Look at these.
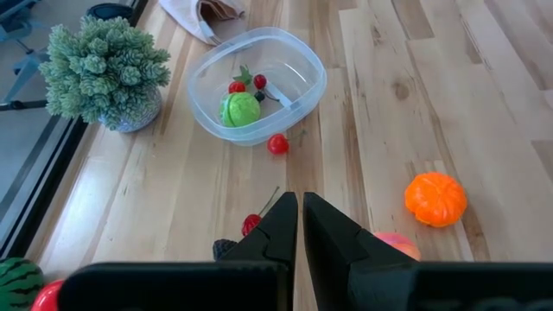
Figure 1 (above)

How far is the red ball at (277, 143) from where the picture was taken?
13.4 in

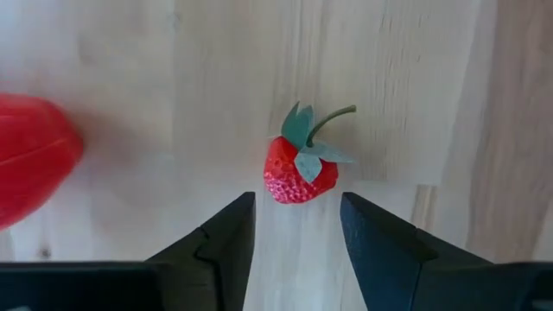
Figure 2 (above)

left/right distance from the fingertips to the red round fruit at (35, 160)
left 4.4 in

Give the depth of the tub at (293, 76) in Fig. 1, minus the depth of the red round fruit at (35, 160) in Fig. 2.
11.9 in

